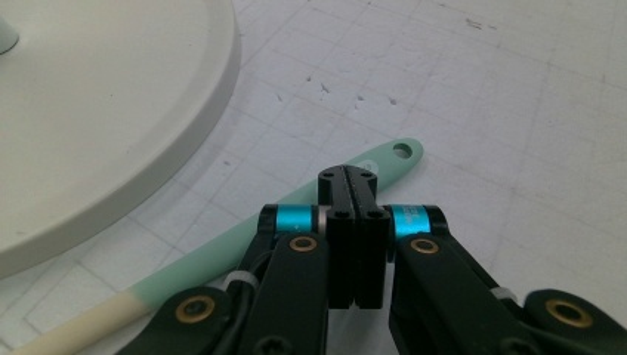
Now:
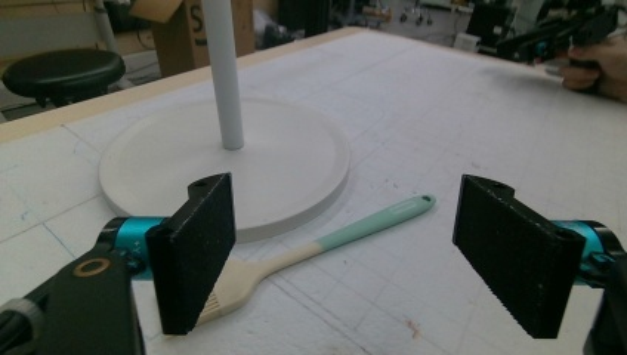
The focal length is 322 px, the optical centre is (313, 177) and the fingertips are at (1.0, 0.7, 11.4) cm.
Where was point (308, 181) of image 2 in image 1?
[139, 110]
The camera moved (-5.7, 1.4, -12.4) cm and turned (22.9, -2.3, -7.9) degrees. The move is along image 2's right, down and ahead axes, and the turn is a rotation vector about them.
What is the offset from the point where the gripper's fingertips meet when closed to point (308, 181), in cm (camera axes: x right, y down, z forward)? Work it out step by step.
Match in image 1: (139, 110)
Lens distortion: small
With the camera's turn undone = (139, 110) rotated by (-22.9, 2.3, 7.9) degrees = (160, 218)
Parallax in x = 160 - 308 = -148 px
Pixels from centre = 160 - 313 = -153 px
Depth = (focal length * move right - pixels from centre * move ahead) / parallax = (322 * (-5.7) - (-153) * (-12.4)) / (-148) = (-1835.4 - 1897.2) / (-148) = -3732.6 / (-148) = 25.2 cm
Right of the camera = (x - centre x) * depth / focal length = (308 - 313) * 25.2 / 322 = -0.4 cm
Down from the camera = (y - centre y) * depth / focal length = (181 - 177) * 25.2 / 322 = 0.3 cm
From the fingertips = (right, down, depth) - fingertips = (-0.4, 0.3, 25.2) - (1.0, 0.7, 11.4) = (-1.4, -0.4, 13.8) cm
Would closing now pinch that exact spot? no
